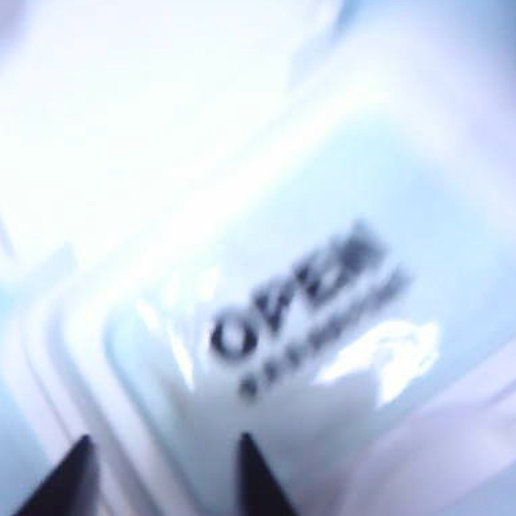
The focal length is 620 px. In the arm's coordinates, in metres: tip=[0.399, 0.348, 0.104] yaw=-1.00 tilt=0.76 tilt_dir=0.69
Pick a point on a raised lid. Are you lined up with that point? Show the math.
Raised lid: at (148, 68)
Where the gripper would land if it went straight down: (199, 400)
Offset right in the image ≈ -0.015 m
Offset up in the image ≈ 0.074 m
Image right, in the arm's axes = (cos(yaw), sin(yaw)) = (cos(-1.00), sin(-1.00)) = (0.540, -0.841)
Image up, in the arm's axes = (-sin(yaw), cos(yaw)) = (0.841, 0.540)
Move = offset right × image right + offset up × image up = -0.015 × (0.540, -0.841) + 0.074 × (0.841, 0.540) = (0.054, 0.053) m
New position = tip + move = (0.399, 0.348) + (0.054, 0.053) = (0.453, 0.401) m
Distance to move = √(0.054² + 0.053²) = 0.076 m
Lined up (within 0.02 m)? 0.076 ≥ 0.02, so no
